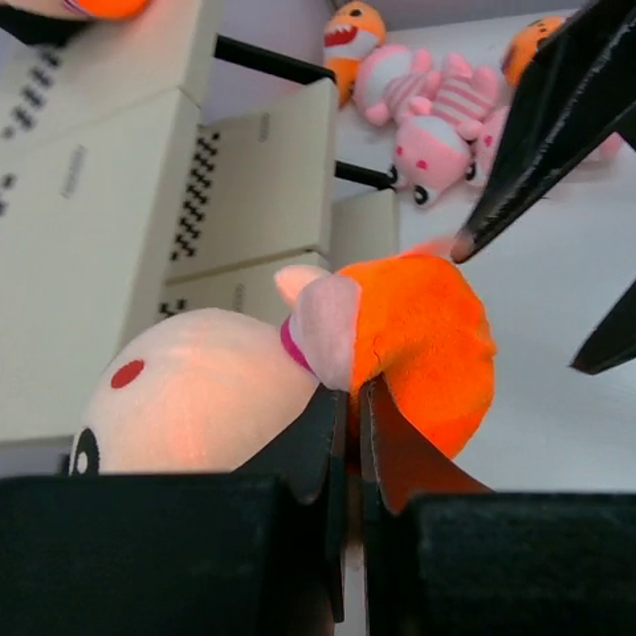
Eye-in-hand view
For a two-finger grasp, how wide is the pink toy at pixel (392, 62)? approximately 13.9 cm
